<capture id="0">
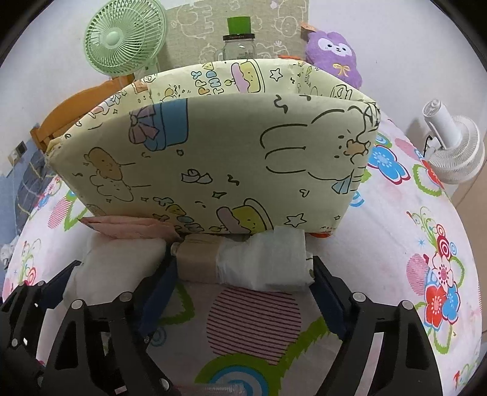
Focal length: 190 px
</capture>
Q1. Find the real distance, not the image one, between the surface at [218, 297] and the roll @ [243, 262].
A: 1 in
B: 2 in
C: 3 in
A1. A

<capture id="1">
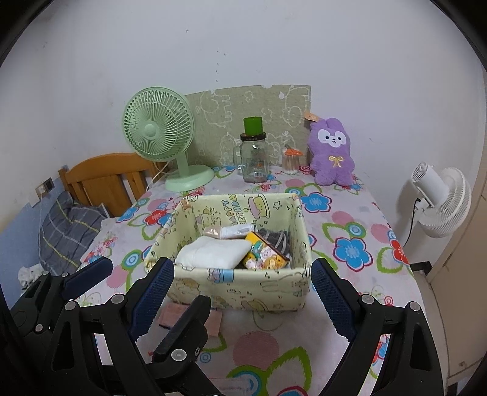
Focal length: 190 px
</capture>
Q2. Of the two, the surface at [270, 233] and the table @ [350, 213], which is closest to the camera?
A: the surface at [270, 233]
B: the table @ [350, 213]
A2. A

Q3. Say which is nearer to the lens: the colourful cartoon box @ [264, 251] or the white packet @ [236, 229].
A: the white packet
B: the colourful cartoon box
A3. B

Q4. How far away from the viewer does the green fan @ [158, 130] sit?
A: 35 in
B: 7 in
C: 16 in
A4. C

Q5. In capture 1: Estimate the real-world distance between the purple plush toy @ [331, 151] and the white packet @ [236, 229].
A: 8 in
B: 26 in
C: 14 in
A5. C

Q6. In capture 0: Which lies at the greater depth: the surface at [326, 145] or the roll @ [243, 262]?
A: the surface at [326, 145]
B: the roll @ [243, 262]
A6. B

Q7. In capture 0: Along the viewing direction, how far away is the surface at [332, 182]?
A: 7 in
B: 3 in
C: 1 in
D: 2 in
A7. B

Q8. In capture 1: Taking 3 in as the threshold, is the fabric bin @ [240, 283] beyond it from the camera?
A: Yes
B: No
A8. A

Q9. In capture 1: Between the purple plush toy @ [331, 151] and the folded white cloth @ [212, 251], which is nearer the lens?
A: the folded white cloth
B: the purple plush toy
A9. A

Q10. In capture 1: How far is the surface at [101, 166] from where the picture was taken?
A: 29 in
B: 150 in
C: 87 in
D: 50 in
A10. A

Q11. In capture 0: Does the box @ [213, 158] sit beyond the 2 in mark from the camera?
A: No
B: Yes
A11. B

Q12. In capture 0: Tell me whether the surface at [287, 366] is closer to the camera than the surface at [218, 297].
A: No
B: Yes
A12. B

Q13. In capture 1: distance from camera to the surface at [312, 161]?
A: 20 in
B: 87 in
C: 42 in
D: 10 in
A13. A

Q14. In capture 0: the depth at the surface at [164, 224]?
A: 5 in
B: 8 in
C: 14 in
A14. A

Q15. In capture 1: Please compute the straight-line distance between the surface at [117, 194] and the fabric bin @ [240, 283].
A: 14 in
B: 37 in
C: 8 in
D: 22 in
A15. B

